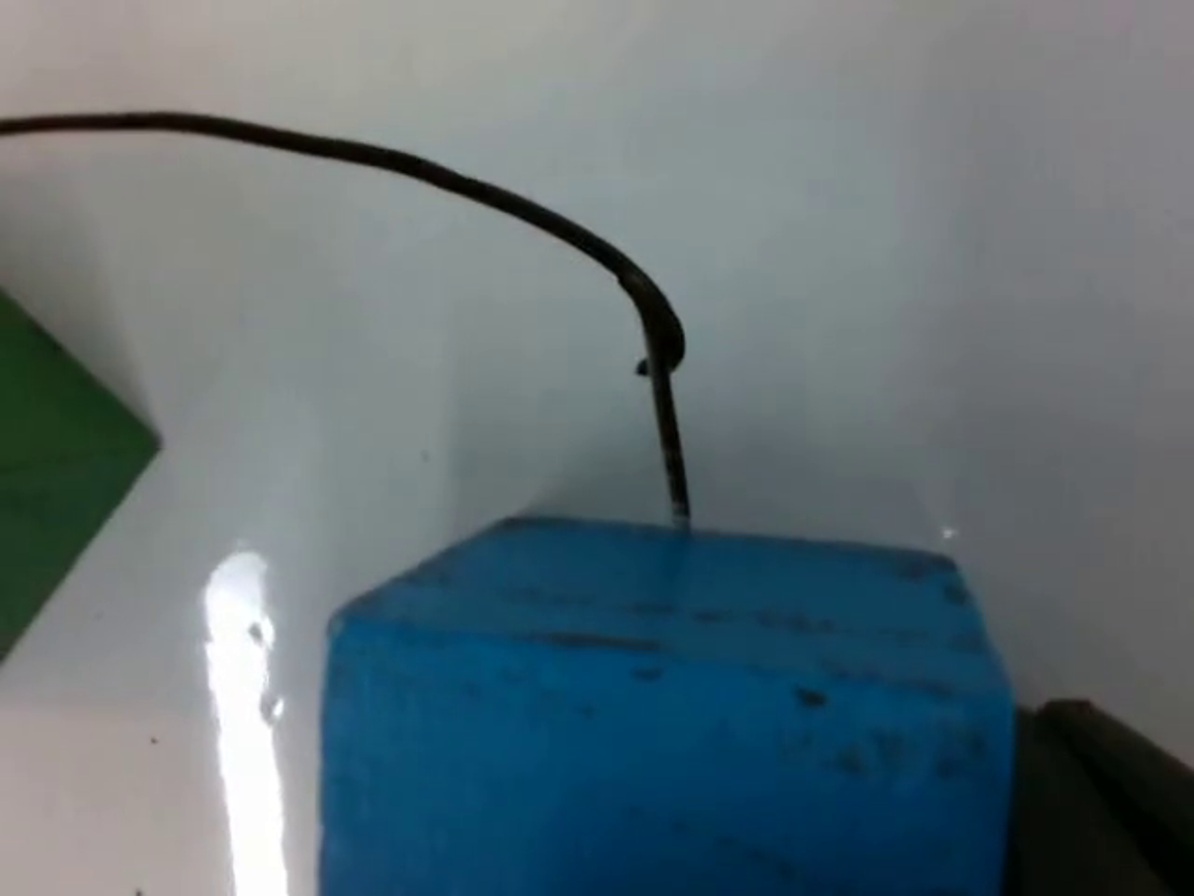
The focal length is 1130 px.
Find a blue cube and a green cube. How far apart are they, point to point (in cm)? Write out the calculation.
Blue cube: pixel (672, 728), depth ~ 8.3 cm
Green cube: pixel (47, 486), depth ~ 12.8 cm
Gap in the image plane ~ 6.9 cm
Depth gap = 12.8 - 8.3 = 4.5 cm
Total distance = sqrt(gap in the image plane**2 + depth gap**2) = sqrt(6.9**2 + 4.5**2) = 8.2 cm
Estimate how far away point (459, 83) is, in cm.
12.7
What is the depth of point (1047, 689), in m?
0.120
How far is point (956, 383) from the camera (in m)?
0.118
